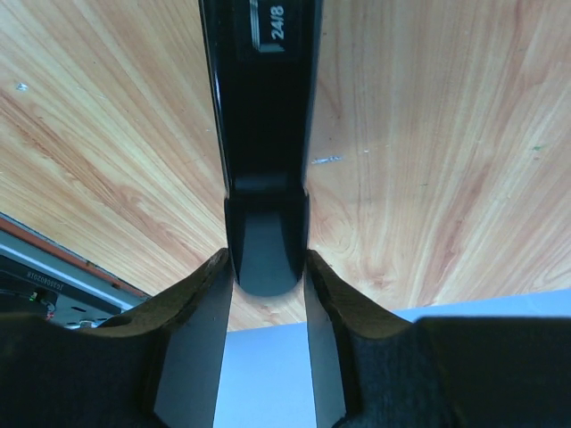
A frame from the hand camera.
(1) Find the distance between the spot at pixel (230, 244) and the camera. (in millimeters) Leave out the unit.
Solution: 118
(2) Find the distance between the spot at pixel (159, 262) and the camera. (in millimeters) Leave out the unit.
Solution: 257
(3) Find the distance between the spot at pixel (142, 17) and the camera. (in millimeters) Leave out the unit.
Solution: 105
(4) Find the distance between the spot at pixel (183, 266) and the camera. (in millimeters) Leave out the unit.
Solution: 264
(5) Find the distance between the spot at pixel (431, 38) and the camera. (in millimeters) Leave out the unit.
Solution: 117
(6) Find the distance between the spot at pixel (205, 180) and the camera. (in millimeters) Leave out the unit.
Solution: 176
